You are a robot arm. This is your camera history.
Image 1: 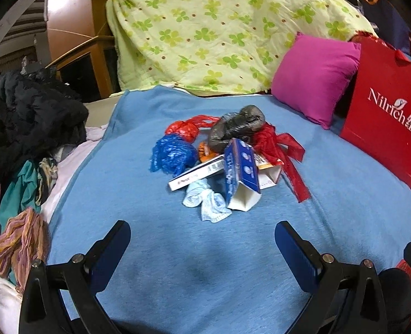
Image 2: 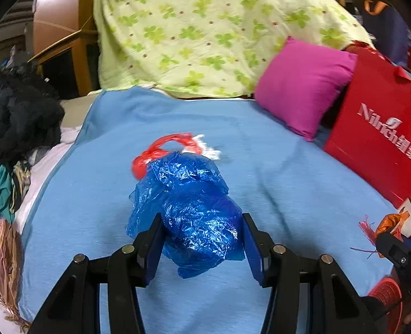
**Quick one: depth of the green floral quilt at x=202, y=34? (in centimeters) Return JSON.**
{"answer_cm": 72.7}

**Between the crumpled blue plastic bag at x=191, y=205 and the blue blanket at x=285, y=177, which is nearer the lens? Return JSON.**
{"answer": "crumpled blue plastic bag"}

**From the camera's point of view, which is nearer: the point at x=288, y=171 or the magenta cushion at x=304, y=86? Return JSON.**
{"answer": "point at x=288, y=171"}

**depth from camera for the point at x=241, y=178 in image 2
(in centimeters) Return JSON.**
{"answer_cm": 31.6}

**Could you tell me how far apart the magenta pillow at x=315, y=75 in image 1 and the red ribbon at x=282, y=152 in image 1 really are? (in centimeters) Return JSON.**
{"answer_cm": 37.6}

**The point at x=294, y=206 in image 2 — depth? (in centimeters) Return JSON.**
{"answer_cm": 26.5}

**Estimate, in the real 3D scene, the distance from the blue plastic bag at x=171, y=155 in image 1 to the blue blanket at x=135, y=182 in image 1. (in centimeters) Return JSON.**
{"answer_cm": 9.3}

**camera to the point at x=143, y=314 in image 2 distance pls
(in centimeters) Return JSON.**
{"answer_cm": 14.0}

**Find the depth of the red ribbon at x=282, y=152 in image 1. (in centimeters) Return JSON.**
{"answer_cm": 27.9}

